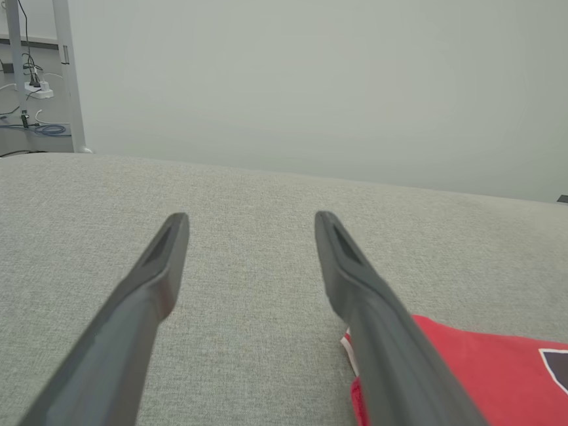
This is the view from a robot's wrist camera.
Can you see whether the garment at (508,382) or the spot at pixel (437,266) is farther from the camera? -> the spot at pixel (437,266)
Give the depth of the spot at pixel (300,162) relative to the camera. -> around 0.737 meters
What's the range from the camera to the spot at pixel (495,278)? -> around 0.357 meters
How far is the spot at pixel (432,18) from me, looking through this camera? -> around 0.588 meters
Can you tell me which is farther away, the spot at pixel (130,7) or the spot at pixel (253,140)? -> the spot at pixel (253,140)
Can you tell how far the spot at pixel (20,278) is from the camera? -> around 0.231 meters
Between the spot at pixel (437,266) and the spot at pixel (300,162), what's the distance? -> around 0.439 meters
